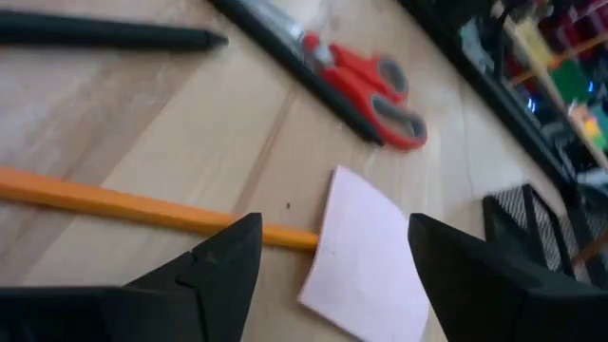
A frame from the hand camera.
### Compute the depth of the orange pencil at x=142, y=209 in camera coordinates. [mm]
87 millimetres

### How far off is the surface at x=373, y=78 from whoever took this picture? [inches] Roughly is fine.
7 inches

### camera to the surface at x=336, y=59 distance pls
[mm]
180 millimetres

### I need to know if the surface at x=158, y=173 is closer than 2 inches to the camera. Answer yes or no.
no

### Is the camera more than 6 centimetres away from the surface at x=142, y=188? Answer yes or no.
yes

